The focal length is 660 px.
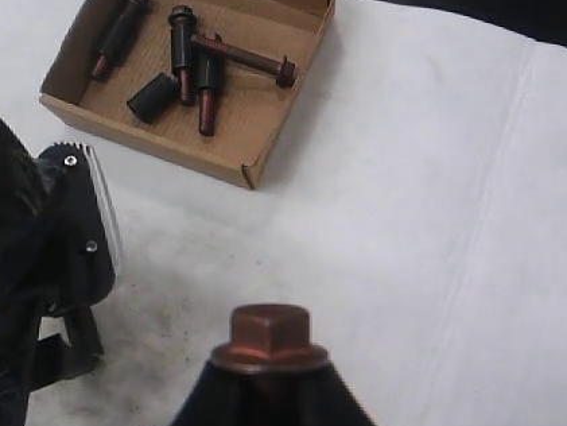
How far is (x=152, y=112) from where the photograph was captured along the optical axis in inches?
18.25

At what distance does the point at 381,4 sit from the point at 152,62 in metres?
0.171

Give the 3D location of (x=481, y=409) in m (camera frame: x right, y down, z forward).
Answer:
(0.114, 0.113, 0.386)

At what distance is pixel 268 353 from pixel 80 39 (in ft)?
1.340

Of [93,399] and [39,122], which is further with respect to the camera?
[39,122]

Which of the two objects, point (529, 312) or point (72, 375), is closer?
point (72, 375)

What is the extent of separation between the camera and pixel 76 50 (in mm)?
463

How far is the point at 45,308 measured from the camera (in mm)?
296

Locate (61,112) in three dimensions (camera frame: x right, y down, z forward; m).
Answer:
(-0.150, -0.068, 0.446)

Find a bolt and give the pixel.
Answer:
[270, 332]

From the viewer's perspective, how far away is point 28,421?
408 millimetres

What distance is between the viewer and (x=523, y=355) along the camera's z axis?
393 mm

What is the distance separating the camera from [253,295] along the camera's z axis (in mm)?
422

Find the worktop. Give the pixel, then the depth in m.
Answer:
[485,264], 0.414 m

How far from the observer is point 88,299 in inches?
11.28

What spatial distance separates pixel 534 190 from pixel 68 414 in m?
0.324

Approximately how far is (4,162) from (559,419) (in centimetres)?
32.5

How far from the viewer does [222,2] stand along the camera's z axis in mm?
497

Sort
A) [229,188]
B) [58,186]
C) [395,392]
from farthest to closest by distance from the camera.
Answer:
[229,188], [395,392], [58,186]
